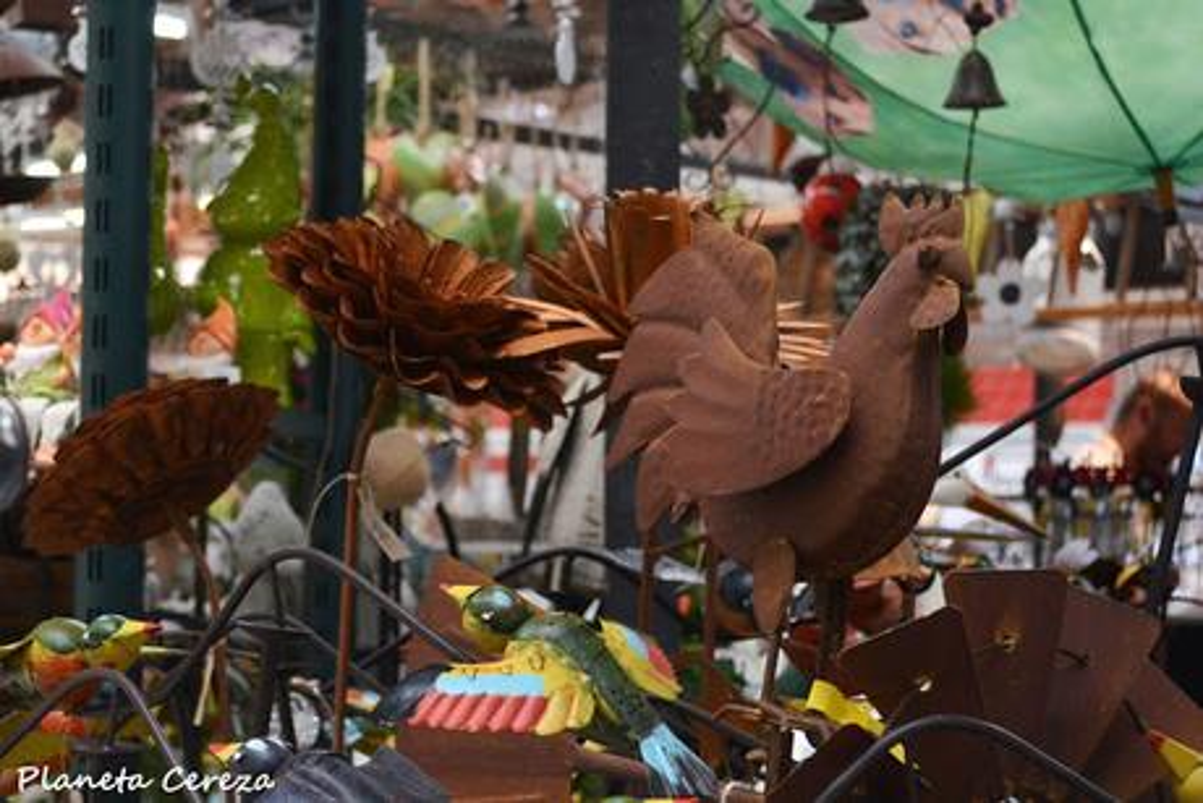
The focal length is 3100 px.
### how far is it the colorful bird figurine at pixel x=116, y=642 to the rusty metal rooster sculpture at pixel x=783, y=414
0.62 m.

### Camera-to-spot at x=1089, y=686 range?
2.23 m.

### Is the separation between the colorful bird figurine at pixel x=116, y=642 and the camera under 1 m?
No.

